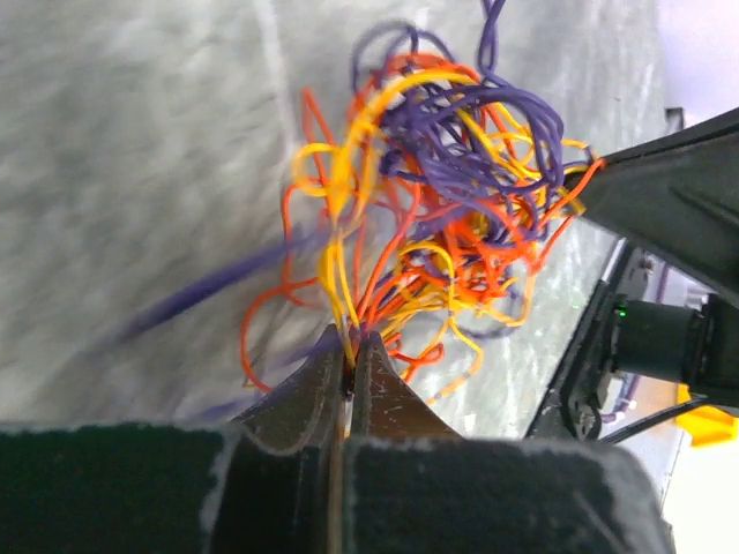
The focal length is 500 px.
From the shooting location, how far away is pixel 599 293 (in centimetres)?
41.7

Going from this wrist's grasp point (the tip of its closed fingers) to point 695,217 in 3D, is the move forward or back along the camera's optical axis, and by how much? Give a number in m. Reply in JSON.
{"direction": "forward", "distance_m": 0.022}

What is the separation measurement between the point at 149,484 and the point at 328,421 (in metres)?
0.051

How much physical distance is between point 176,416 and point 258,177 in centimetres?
7.8

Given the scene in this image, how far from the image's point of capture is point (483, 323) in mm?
277

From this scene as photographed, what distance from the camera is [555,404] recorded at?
0.369m

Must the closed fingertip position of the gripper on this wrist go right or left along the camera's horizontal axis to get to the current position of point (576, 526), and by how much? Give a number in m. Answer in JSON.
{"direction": "right", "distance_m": 0.016}

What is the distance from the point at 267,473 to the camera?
4.3 centimetres

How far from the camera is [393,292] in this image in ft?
0.538

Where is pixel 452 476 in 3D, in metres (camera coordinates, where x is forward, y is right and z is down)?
(0.032, 0.005, 0.013)

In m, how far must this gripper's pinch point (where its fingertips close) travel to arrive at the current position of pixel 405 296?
0.025

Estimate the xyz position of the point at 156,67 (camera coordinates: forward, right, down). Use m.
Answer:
(0.134, -0.057, -0.056)

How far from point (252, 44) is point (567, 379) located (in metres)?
0.330

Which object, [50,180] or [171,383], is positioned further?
[171,383]

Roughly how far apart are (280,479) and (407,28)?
197 millimetres

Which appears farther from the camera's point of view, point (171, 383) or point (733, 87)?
point (733, 87)

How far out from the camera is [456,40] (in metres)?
0.230

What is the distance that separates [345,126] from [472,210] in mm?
59

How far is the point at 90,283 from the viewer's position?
0.419ft

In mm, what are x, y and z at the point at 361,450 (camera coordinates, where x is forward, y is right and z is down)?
(33, 0, 12)

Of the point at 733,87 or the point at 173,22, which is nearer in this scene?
the point at 173,22

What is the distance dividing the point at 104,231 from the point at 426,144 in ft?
0.303

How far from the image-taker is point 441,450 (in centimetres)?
3.3

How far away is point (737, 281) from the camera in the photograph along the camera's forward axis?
0.176 m

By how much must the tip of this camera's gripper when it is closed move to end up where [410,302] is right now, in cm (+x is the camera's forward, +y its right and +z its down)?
(1.8, 1.7, -1.0)

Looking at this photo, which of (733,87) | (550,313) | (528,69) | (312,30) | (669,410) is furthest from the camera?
(733,87)

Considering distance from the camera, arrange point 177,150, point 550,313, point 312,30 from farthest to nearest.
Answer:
point 550,313 → point 312,30 → point 177,150
